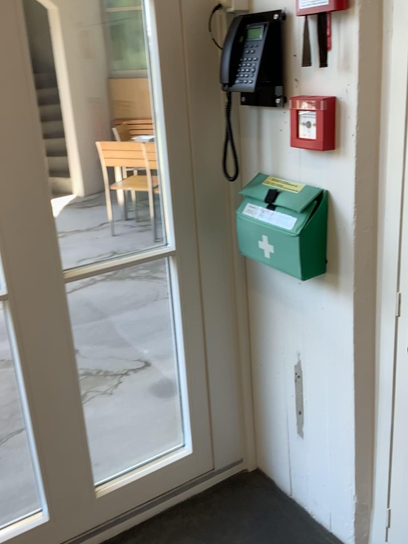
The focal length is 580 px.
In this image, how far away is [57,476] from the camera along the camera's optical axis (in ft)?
6.15

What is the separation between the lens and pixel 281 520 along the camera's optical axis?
2.05m

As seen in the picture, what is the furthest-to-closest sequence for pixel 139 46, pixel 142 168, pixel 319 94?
pixel 139 46 → pixel 142 168 → pixel 319 94

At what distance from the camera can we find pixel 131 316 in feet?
10.0

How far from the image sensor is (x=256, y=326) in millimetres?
2077

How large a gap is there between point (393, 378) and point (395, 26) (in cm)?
91

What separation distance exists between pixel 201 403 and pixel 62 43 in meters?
2.03

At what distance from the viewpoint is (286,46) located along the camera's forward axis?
1.51 meters

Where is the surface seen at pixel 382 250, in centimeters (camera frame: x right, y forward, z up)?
(47, 153, 6)

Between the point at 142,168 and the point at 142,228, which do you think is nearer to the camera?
the point at 142,168

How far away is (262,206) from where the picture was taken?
1707mm

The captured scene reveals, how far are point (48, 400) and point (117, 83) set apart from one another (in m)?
1.51

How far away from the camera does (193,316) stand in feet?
6.55

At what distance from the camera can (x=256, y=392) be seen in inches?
86.2

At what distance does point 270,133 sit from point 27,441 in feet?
5.49

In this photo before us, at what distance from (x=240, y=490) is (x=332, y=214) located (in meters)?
1.17

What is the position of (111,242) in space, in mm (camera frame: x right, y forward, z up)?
(-498, 3163, 161)

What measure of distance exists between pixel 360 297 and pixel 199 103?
0.76m

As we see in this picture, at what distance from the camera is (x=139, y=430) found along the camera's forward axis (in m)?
2.52

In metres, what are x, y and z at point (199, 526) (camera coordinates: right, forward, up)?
(-0.02, 2.05, -0.87)

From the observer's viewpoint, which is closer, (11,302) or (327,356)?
(11,302)

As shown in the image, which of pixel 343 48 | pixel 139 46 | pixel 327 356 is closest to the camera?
pixel 343 48

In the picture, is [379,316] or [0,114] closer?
[0,114]
